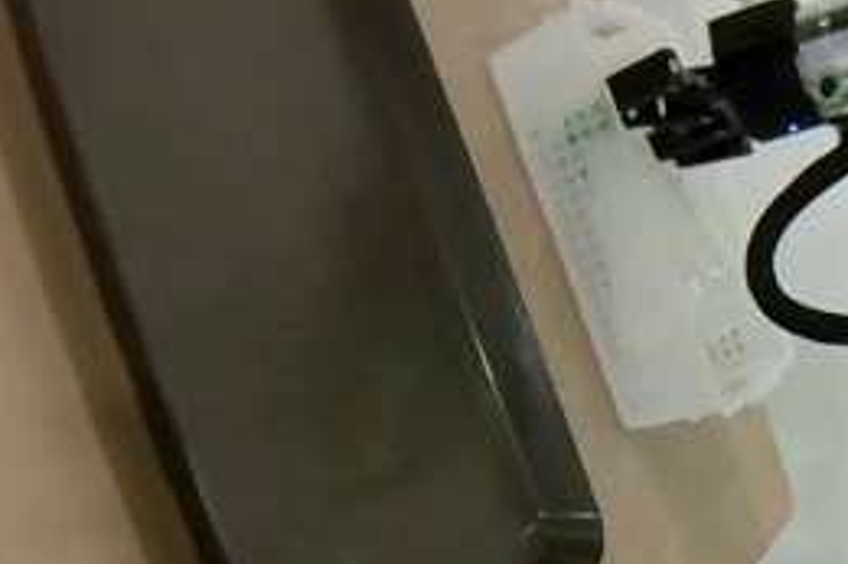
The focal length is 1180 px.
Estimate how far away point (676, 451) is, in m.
0.858
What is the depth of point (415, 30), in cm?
61.1
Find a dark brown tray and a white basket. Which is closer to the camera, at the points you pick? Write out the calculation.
Dark brown tray: pixel (295, 249), depth ≈ 51.6 cm
White basket: pixel (650, 246), depth ≈ 74.7 cm
Compare the depths: 51.6 < 74.7
Answer: dark brown tray
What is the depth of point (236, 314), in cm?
47.1
